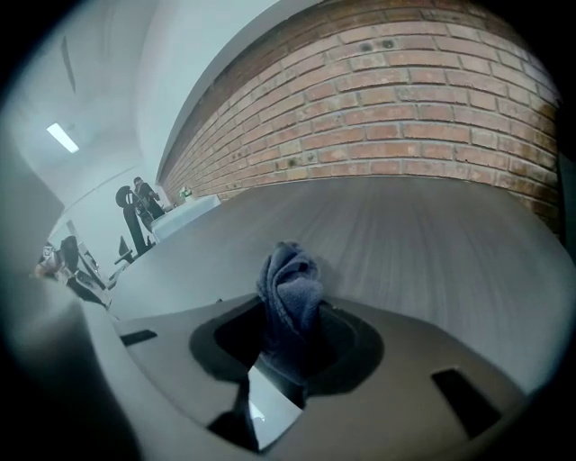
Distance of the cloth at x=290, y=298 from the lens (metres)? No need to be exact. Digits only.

0.09

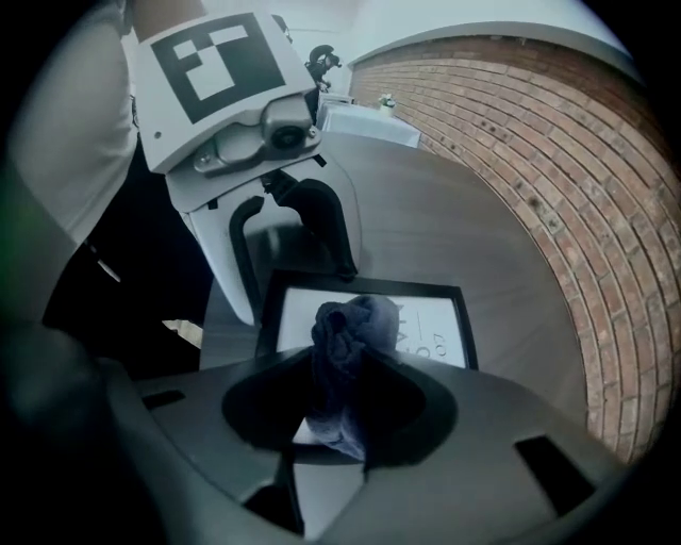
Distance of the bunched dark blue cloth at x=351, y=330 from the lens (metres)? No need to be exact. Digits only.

0.10

